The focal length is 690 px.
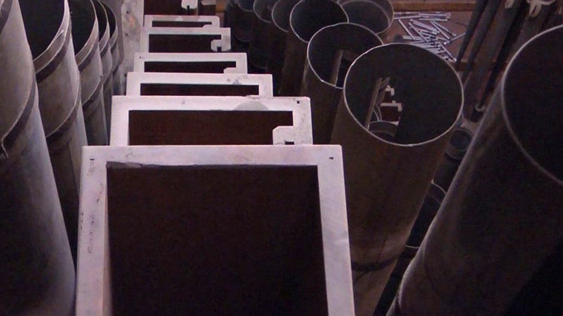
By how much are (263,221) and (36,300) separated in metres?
0.57

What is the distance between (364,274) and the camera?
8.74ft

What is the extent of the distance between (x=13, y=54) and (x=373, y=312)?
2.51m

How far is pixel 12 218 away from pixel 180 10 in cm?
300

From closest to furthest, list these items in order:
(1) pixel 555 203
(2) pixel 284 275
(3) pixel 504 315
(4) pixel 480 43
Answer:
1. (1) pixel 555 203
2. (3) pixel 504 315
3. (2) pixel 284 275
4. (4) pixel 480 43

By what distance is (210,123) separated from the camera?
1.96 meters

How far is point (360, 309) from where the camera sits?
293 centimetres

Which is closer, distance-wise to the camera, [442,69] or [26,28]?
[26,28]

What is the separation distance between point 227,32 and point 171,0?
0.73 meters

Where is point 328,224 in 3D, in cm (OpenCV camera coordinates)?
(10, 14, 144)

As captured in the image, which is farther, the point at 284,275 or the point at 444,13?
the point at 444,13

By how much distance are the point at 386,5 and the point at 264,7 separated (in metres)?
0.72

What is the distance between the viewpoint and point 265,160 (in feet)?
4.89

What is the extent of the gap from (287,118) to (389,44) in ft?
2.33

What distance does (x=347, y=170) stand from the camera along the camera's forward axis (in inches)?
88.2

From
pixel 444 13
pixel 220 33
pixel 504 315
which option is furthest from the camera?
pixel 444 13

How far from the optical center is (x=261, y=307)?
1.96m

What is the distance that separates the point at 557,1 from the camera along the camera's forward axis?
13.7 feet

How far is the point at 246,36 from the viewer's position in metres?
4.51

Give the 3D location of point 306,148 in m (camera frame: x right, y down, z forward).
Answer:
(0.05, -0.02, 1.52)

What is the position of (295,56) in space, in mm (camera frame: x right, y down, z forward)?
(62, -470, 3224)

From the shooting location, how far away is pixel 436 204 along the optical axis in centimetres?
352
